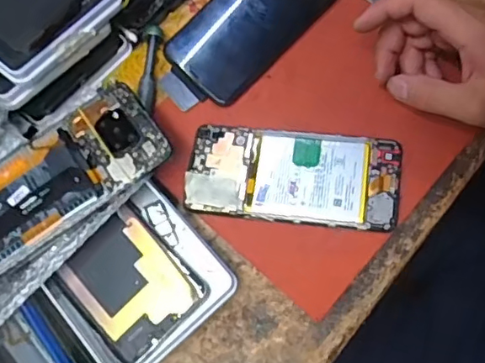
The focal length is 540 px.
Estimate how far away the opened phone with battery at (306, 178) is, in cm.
39.5
